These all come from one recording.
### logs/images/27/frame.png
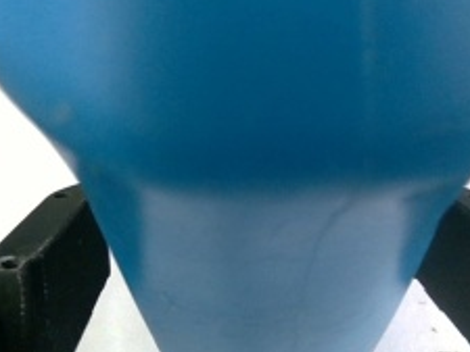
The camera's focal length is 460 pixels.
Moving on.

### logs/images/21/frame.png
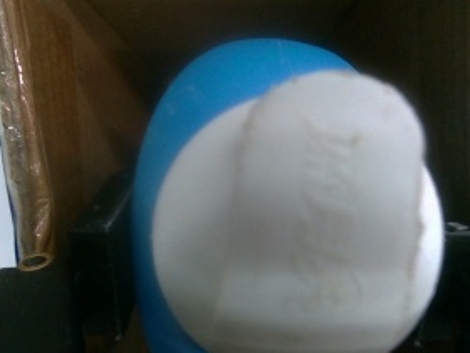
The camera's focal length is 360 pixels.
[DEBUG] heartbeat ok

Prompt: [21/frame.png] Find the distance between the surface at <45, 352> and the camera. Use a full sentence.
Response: In camera coordinates, the surface at <45, 352> has a depth of 51 mm.

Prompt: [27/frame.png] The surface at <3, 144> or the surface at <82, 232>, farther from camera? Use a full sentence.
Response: Out of the surface at <3, 144> and the surface at <82, 232>, the one further from the camera is the surface at <3, 144>.

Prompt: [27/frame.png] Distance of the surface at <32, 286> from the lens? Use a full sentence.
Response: The surface at <32, 286> lies at roughly 67 mm from the camera.

